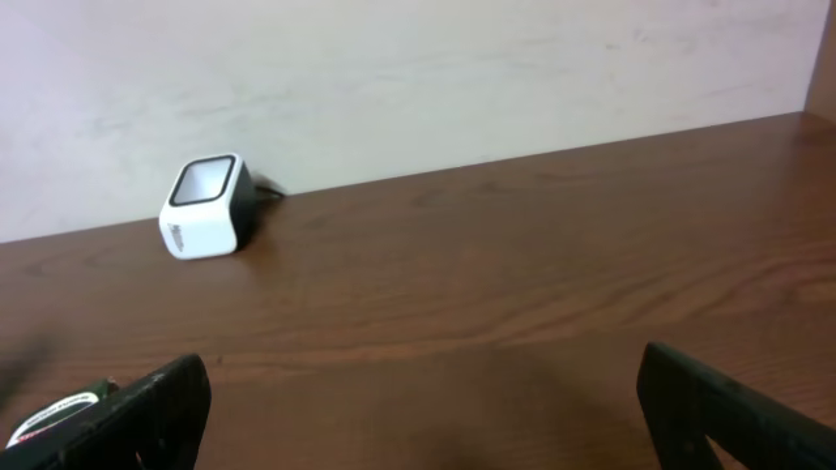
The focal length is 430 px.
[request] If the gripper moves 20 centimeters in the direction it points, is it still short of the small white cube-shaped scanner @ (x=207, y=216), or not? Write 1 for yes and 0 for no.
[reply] 1
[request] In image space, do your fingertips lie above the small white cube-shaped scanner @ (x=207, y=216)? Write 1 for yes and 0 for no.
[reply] 0.
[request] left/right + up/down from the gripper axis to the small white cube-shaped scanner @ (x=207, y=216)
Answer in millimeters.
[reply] 235 millimeters to the left; 108 millimeters down.
